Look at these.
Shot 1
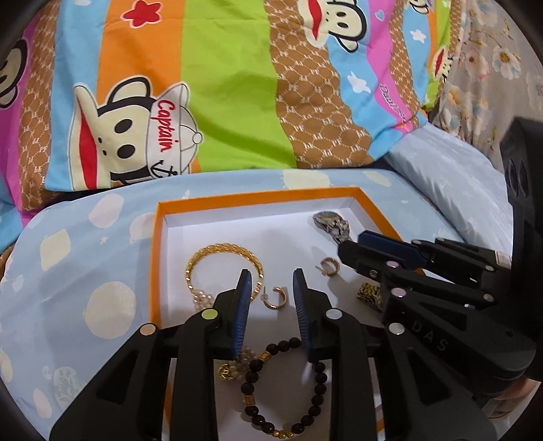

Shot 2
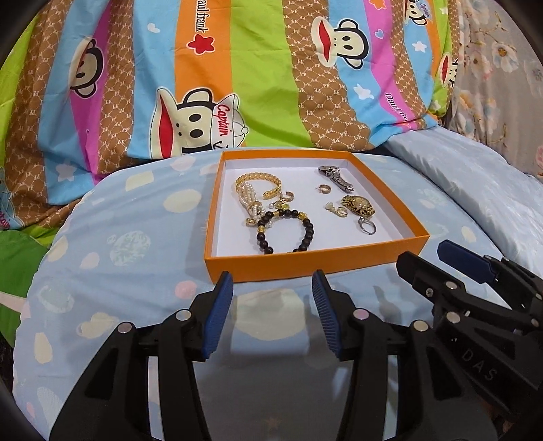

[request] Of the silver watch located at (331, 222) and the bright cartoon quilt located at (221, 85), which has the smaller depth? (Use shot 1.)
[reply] Comparing how far the silver watch located at (331, 222) and the bright cartoon quilt located at (221, 85) are from the camera, the nearer is the silver watch.
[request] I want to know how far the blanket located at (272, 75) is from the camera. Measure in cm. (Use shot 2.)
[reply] The camera is separated from the blanket located at (272, 75) by 39.3cm.
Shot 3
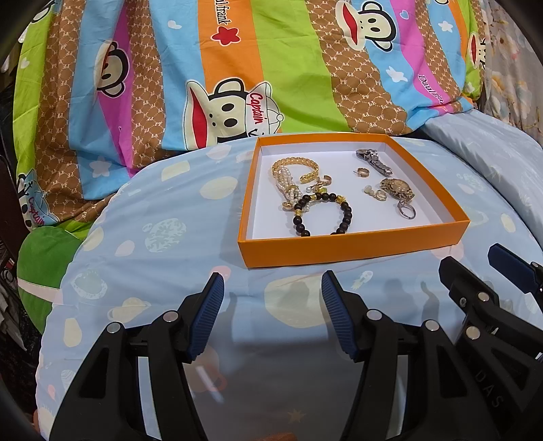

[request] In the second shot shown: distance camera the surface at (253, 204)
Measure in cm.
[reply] The depth of the surface at (253, 204) is 22.4cm.
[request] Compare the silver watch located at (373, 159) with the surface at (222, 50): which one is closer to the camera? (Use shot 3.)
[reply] Looking at the silver watch located at (373, 159) and the surface at (222, 50), the camera sits closer to the silver watch located at (373, 159).
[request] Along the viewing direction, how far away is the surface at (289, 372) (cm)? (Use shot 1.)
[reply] The camera sees the surface at (289, 372) at a depth of 10.9cm.
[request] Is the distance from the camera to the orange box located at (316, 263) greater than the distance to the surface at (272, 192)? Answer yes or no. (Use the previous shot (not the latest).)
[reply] No.
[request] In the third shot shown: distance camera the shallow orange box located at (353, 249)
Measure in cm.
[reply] The picture puts the shallow orange box located at (353, 249) at a depth of 14.3cm.
